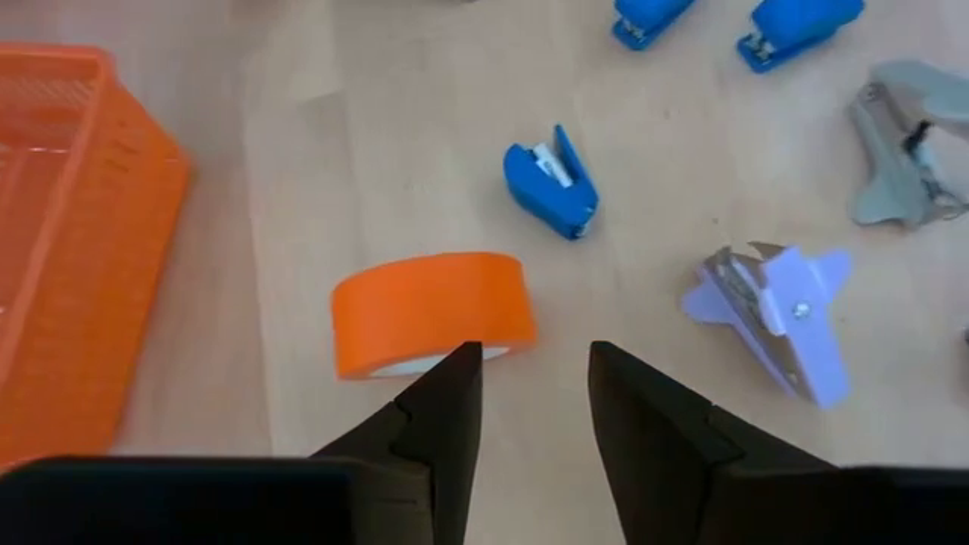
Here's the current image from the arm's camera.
Input: which object is closer to the fingertips, the orange tape roll or the lilac staple remover? just the name please. Answer in JSON.
Output: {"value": "orange tape roll"}
Input: Considering the orange basket @ column 93, row 161 and the blue stapler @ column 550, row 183, which is closer to the gripper's fingertip position? Answer in JSON.
Output: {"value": "blue stapler"}
